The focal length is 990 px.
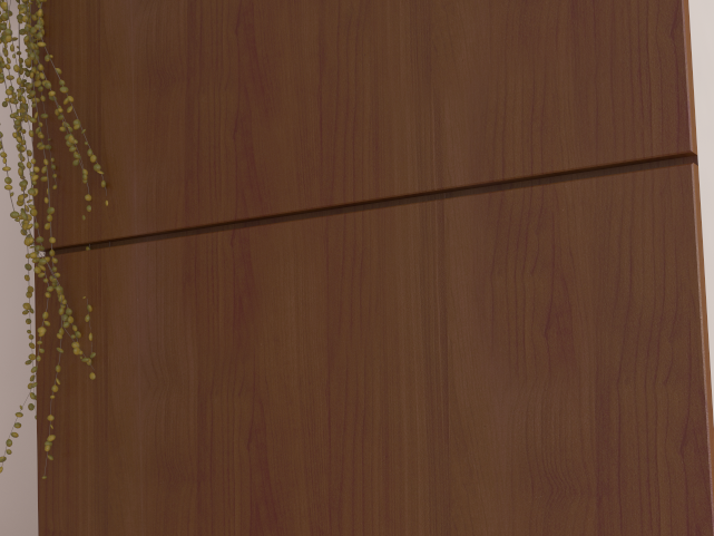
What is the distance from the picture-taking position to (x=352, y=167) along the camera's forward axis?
43.4 inches

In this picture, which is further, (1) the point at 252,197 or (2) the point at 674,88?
(1) the point at 252,197

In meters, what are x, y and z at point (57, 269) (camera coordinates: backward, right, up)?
(-1.35, -0.41, 0.00)

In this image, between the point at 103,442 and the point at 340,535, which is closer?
the point at 340,535

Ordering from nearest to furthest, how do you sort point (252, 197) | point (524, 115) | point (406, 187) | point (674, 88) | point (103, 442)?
point (674, 88) → point (524, 115) → point (406, 187) → point (252, 197) → point (103, 442)

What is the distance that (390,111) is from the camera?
1.08m

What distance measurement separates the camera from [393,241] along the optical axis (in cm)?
107

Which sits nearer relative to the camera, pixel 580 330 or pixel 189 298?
pixel 580 330

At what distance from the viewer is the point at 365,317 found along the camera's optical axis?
3.54ft

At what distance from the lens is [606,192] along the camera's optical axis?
0.95 meters

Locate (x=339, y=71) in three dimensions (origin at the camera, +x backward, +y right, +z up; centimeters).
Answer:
(-112, -2, 22)

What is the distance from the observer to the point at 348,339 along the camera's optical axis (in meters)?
1.09

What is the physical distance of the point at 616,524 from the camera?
0.91 meters

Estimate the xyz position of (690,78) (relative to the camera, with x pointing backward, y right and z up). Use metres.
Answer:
(-0.92, 0.31, 0.17)

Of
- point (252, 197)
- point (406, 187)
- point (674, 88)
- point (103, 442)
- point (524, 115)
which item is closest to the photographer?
point (674, 88)

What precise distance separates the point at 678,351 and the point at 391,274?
313 mm

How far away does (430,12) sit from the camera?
3.50ft

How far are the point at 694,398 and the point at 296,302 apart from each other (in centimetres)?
45

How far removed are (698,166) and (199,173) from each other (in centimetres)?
59

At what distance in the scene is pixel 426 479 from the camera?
1025 mm

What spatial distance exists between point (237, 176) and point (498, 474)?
1.56 feet

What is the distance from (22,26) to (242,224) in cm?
327

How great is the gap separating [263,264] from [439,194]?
0.23 m
